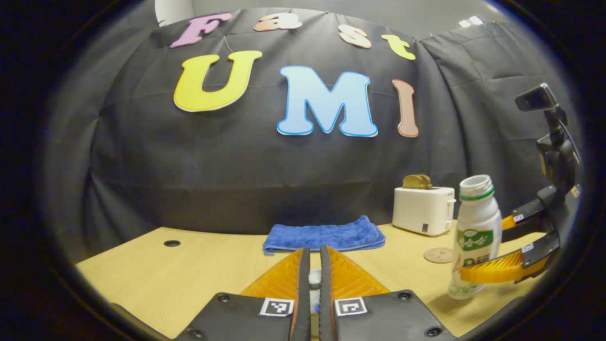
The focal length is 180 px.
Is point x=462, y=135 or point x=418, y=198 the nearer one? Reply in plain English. For point x=462, y=135 versus point x=418, y=198, closer to the camera is point x=418, y=198.
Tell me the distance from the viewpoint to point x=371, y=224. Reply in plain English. Point x=371, y=224 appears at a camera distance of 55.5 cm.
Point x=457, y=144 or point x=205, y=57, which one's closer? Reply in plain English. Point x=205, y=57 and point x=457, y=144 differ in depth, and the closer of them is point x=205, y=57.
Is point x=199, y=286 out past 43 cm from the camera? nope
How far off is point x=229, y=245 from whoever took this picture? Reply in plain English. Point x=229, y=245 has a depth from the camera of 50.6 cm.
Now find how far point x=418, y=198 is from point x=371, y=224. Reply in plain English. Point x=371, y=224 and point x=418, y=198 sit about 19.5 cm from each other.
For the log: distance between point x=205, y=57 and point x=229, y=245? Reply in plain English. Point x=205, y=57 and point x=229, y=245 sit about 86.6 cm from each other.
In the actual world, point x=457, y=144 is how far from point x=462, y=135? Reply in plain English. From point x=457, y=144 to point x=462, y=135 it is 10.6 cm.
